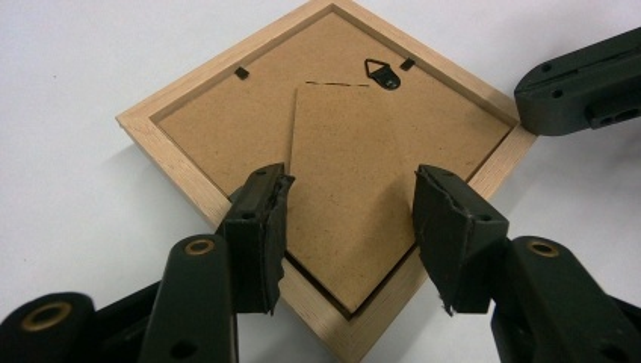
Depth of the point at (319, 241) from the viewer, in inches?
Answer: Around 3.8 inches
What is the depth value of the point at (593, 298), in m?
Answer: Around 0.053 meters
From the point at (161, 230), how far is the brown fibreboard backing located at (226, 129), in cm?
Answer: Around 5.1 centimeters
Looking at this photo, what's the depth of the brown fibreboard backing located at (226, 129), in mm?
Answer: Around 127 millimeters
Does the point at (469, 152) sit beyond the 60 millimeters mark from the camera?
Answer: Yep
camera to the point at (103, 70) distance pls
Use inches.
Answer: Around 6.9 inches
